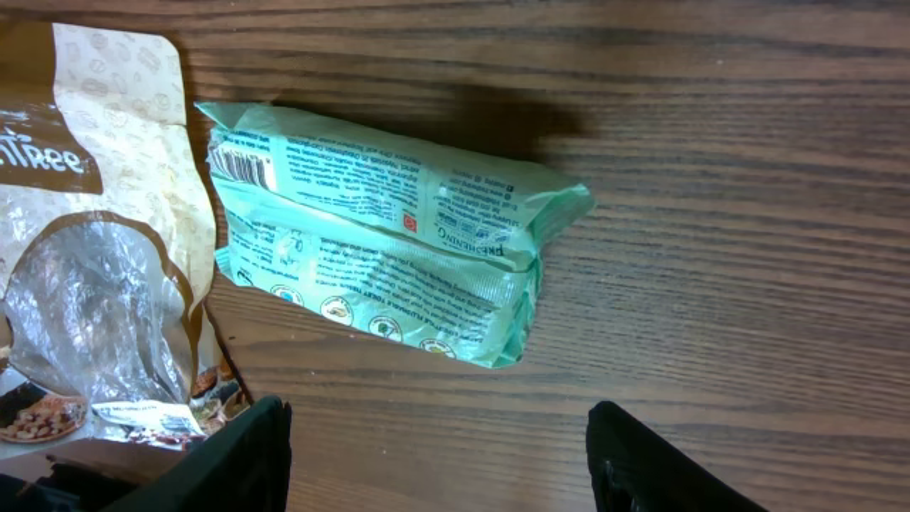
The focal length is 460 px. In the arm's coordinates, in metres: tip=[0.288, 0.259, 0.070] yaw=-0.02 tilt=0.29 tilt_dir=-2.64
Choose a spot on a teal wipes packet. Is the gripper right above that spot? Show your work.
Teal wipes packet: pixel (393, 226)
Spot straight below the gripper: (492, 287)
Error right in the image ≈ -0.032 m
Error up in the image ≈ 0.011 m
Image right, in the arm's axes = (cos(yaw), sin(yaw)) = (cos(-0.02), sin(-0.02)) = (1.000, -0.020)
Image up, in the arm's axes = (-sin(yaw), cos(yaw)) = (0.020, 1.000)
Move = error right × image right + error up × image up = -0.032 × (1.000, -0.020) + 0.011 × (0.020, 1.000) = (-0.032, 0.012) m
Target = tip + move = (0.288, 0.259) + (-0.032, 0.012) = (0.256, 0.271) m
Distance to move = √((-0.032)² + 0.012²) = 0.034 m
Lined up (within 0.02 m)? 0.034 ≥ 0.02, so no
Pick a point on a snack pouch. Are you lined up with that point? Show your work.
Snack pouch: pixel (105, 208)
Spot straight below the gripper: (492, 287)
Error right in the image ≈ -0.163 m
Error up in the image ≈ -0.005 m, ignoring height (the point only appears above the landing spot because of the viewpoint)
Image right, in the arm's axes = (cos(yaw), sin(yaw)) = (cos(-0.02), sin(-0.02)) = (1.000, -0.020)
Image up, in the arm's axes = (-sin(yaw), cos(yaw)) = (0.020, 1.000)
Move = error right × image right + error up × image up = -0.163 × (1.000, -0.020) + (-0.005) × (0.020, 1.000) = (-0.163, -0.002) m
Target = tip + move = (0.288, 0.259) + (-0.163, -0.002) = (0.125, 0.257) m
Distance to move = √((-0.163)² + (-0.002)²) = 0.163 m
Lined up (within 0.02 m)? 0.163 ≥ 0.02, so no
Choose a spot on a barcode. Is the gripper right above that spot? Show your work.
Barcode: pixel (248, 168)
Spot straight below the gripper: (492, 287)
Error right in the image ≈ -0.079 m
Error up in the image ≈ 0.025 m
Image right, in the arm's axes = (cos(yaw), sin(yaw)) = (cos(-0.02), sin(-0.02)) = (1.000, -0.020)
Image up, in the arm's axes = (-sin(yaw), cos(yaw)) = (0.020, 1.000)
Move = error right × image right + error up × image up = -0.079 × (1.000, -0.020) + 0.025 × (0.020, 1.000) = (-0.079, 0.027) m
Target = tip + move = (0.288, 0.259) + (-0.079, 0.027) = (0.209, 0.286) m
Distance to move = √((-0.079)² + 0.027²) = 0.083 m
Lined up (within 0.02 m)? 0.083 ≥ 0.02, so no
